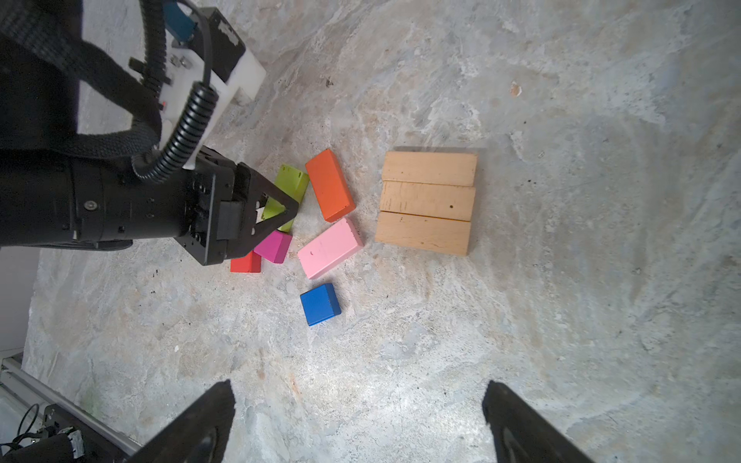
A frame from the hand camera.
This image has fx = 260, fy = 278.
**Question:** From the wrist camera view, how far is the blue cube @ (x=320, y=303) from the fingertips? Give it in cm.
**Answer:** about 15.0cm

**Question:** Am I to the right of the magenta cube @ (x=274, y=246), meaning I should slide left?
**Answer:** yes

**Question:** How far forward, along the gripper's axis, is the magenta cube @ (x=274, y=246) from the tips of the jaws? Give it in cm.
**Answer:** about 17.7cm

